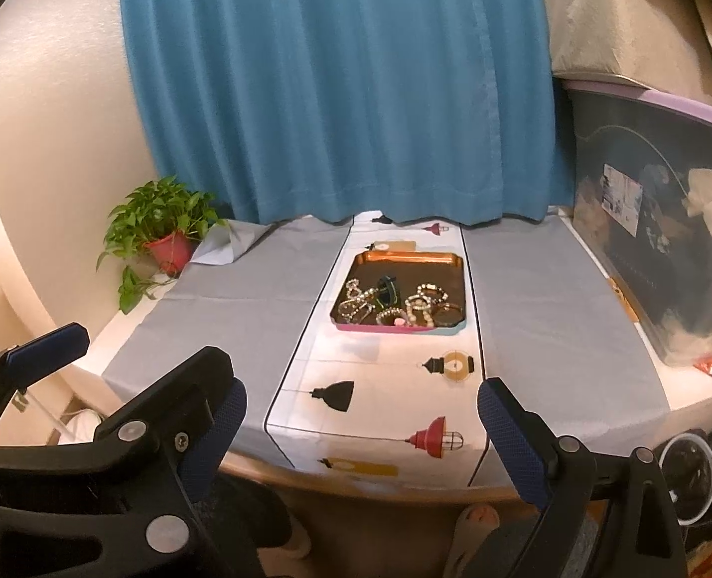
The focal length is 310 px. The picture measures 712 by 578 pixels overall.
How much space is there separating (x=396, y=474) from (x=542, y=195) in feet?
2.496

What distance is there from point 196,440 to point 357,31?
86.9 cm

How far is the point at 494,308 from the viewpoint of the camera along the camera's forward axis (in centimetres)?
54.2

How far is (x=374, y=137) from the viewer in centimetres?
76.2

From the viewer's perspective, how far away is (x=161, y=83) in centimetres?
66.5

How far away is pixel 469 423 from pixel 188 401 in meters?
0.393

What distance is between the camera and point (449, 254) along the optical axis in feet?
2.307

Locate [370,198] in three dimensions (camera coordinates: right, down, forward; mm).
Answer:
(43, -274, 907)

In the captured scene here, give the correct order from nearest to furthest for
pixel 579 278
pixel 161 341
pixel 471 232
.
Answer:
pixel 579 278, pixel 161 341, pixel 471 232

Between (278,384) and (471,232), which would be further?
(471,232)

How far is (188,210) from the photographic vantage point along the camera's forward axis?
74.5 cm

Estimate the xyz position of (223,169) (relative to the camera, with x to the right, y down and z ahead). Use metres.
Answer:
(-0.410, -0.371, 0.835)

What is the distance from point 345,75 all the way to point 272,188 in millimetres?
408

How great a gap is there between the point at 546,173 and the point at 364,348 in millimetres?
645

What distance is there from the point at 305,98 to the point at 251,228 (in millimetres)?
422

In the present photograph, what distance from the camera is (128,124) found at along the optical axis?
0.717m

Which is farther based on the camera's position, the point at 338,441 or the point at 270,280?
the point at 270,280

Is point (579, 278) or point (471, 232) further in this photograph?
point (471, 232)

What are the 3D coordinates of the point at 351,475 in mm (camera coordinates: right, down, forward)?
(-9, 321, 459)

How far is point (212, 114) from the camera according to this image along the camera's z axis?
2.395 feet

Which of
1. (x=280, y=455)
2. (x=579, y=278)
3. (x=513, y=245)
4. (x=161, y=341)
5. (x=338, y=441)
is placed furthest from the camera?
(x=513, y=245)

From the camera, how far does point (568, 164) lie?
2.201ft

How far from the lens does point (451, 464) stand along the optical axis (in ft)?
1.230
